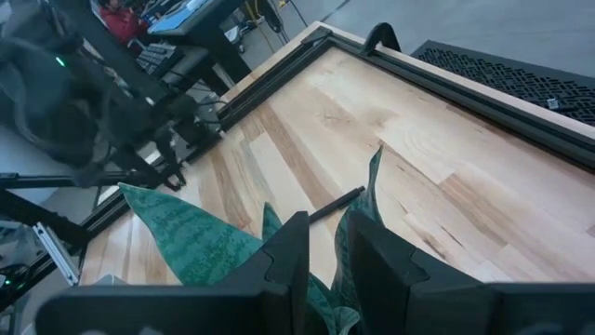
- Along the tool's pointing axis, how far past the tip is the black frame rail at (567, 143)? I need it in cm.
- 17.7cm
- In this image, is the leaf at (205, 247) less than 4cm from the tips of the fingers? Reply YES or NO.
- NO
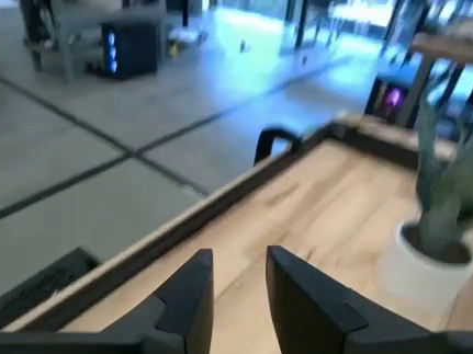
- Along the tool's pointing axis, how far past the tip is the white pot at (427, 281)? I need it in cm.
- 25.4cm
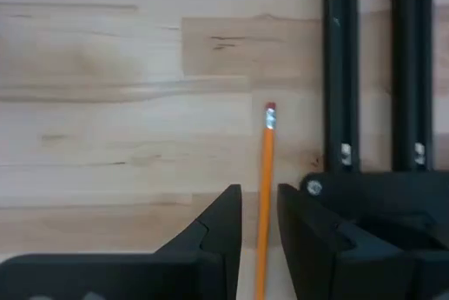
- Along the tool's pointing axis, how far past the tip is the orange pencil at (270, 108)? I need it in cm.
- 11.9cm
